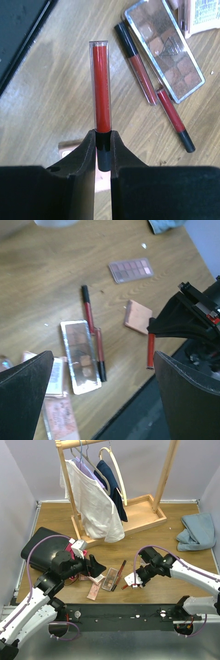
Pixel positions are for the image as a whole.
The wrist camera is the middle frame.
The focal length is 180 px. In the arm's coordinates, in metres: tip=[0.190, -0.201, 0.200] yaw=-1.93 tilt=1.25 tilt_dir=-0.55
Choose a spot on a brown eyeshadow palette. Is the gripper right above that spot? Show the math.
Brown eyeshadow palette: pixel (80, 356)
Spot straight below the gripper: (56, 373)
Gap right in the image ≈ 0.043 m
Gap up in the image ≈ 0.032 m
Image right, in the arm's axes = (cos(yaw), sin(yaw)) = (cos(-1.93), sin(-1.93)) = (-0.352, -0.936)
Image up, in the arm's axes = (-sin(yaw), cos(yaw)) = (0.936, -0.352)
Move = gap right × image right + gap up × image up = 0.043 × (-0.352, -0.936) + 0.032 × (0.936, -0.352) = (0.015, -0.052) m
New position = tip + move = (0.190, -0.201) + (0.015, -0.052) = (0.205, -0.253) m
Length of the move = √(0.015² + (-0.052)²) = 0.054 m
Lined up (within 0.02 m)? 0.054 ≥ 0.02, so no
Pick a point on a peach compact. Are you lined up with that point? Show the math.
Peach compact: pixel (137, 316)
Spot straight below the gripper: (56, 373)
Gap right in the image ≈ 0.174 m
Gap up in the image ≈ 0.137 m
Image right, in the arm's axes = (cos(yaw), sin(yaw)) = (cos(-1.93), sin(-1.93)) = (-0.352, -0.936)
Image up, in the arm's axes = (-sin(yaw), cos(yaw)) = (0.936, -0.352)
Move = gap right × image right + gap up × image up = 0.174 × (-0.352, -0.936) + 0.137 × (0.936, -0.352) = (0.067, -0.211) m
New position = tip + move = (0.190, -0.201) + (0.067, -0.211) = (0.257, -0.412) m
Length of the move = √(0.067² + (-0.211)²) = 0.221 m
Lined up (within 0.02 m)? 0.221 ≥ 0.02, so no
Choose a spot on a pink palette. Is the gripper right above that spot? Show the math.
Pink palette: pixel (130, 270)
Spot straight below the gripper: (56, 373)
Gap right in the image ≈ 0.162 m
Gap up in the image ≈ 0.262 m
Image right, in the arm's axes = (cos(yaw), sin(yaw)) = (cos(-1.93), sin(-1.93)) = (-0.352, -0.936)
Image up, in the arm's axes = (-sin(yaw), cos(yaw)) = (0.936, -0.352)
Move = gap right × image right + gap up × image up = 0.162 × (-0.352, -0.936) + 0.262 × (0.936, -0.352) = (0.188, -0.244) m
New position = tip + move = (0.190, -0.201) + (0.188, -0.244) = (0.378, -0.445) m
Length of the move = √(0.188² + (-0.244)²) = 0.308 m
Lined up (within 0.02 m)? 0.308 ≥ 0.02, so no
